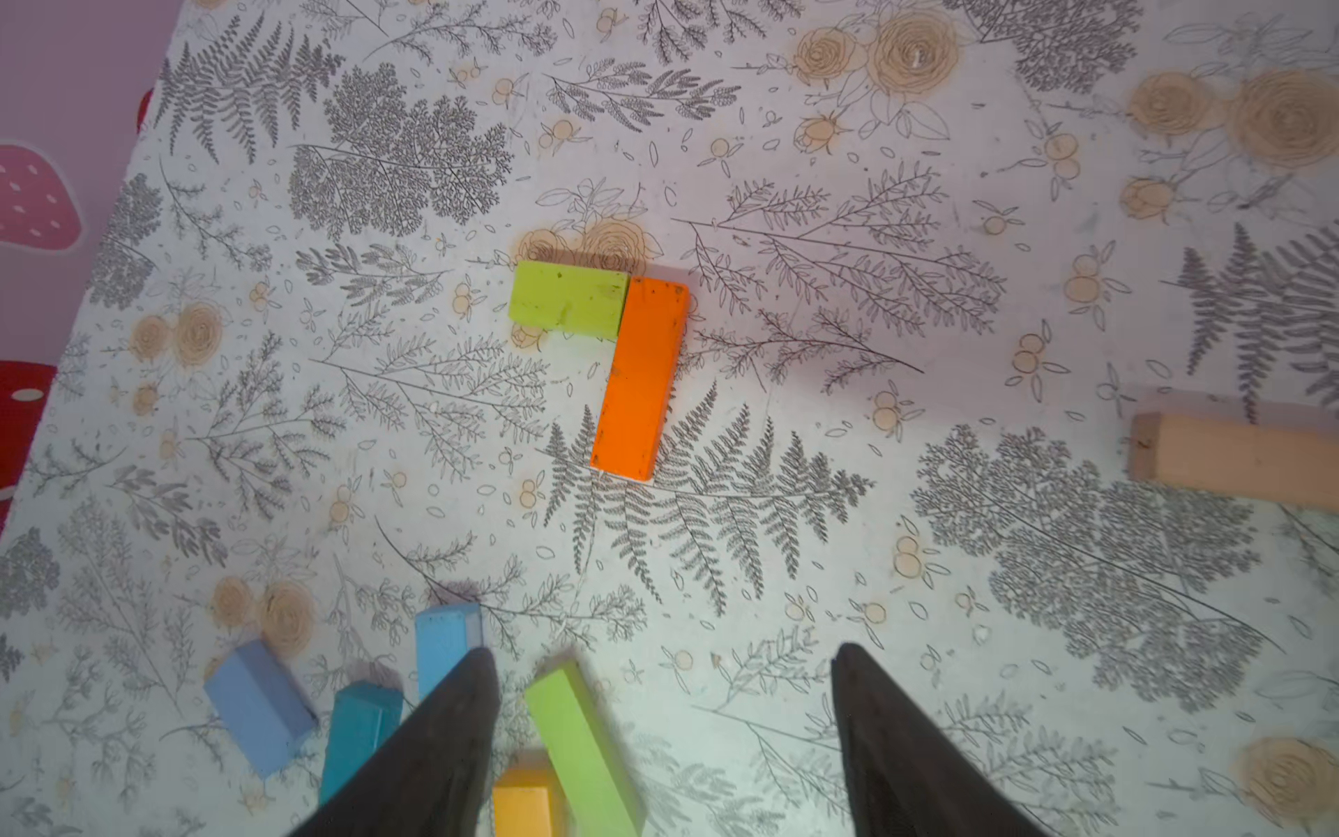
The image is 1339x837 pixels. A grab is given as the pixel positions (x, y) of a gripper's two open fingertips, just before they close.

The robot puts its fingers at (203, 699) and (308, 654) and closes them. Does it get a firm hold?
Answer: Yes

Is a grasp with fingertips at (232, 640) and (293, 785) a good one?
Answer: Yes

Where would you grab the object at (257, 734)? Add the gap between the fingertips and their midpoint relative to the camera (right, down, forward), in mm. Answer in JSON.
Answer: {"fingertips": [[237, 642], [303, 769]], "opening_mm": 78, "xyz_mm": [-219, 153, 262]}

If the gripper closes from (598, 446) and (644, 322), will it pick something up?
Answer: No

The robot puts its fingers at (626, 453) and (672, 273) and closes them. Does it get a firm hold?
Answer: No

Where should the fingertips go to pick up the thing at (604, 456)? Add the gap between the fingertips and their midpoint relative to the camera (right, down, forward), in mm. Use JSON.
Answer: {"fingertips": [[589, 365], [642, 259]], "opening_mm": 58, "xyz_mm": [-23, -47, 242]}

